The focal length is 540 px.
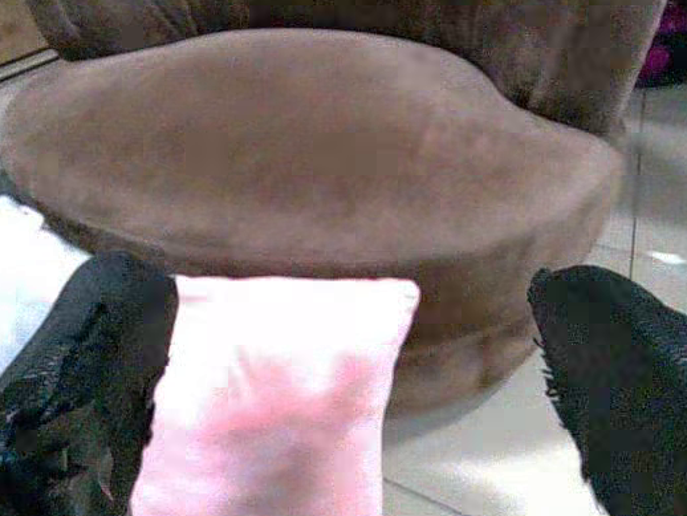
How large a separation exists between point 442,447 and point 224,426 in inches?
15.32

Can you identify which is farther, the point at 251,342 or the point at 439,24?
the point at 439,24

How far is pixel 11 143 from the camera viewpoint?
0.605 m

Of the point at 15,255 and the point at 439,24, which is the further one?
the point at 439,24

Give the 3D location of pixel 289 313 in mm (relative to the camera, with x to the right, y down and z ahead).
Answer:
(-42, 43, 418)

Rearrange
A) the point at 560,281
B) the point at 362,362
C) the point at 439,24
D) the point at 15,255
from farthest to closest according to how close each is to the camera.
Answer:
the point at 439,24
the point at 15,255
the point at 362,362
the point at 560,281

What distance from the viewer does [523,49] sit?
58.3 centimetres

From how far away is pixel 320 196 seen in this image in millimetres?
469

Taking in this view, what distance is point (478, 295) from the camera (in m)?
0.515

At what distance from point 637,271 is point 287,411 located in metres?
0.783

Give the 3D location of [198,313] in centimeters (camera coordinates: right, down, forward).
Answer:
(-11.6, 4.4, 42.5)

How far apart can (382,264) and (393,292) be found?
0.163 feet

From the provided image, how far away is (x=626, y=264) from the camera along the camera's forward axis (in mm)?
971

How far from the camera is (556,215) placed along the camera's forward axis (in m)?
0.507

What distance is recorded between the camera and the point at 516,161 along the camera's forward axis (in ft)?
1.699

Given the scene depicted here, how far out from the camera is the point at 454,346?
579 millimetres

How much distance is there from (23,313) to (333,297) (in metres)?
0.287

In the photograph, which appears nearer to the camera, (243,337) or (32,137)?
(243,337)

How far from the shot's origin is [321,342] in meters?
0.408

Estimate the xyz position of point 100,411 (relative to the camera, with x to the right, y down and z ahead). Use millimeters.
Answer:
(-30, 19, 66)

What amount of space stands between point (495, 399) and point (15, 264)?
0.611 metres

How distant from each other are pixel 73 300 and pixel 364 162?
0.432 metres

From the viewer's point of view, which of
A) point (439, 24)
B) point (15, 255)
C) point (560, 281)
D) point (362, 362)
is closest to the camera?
point (560, 281)
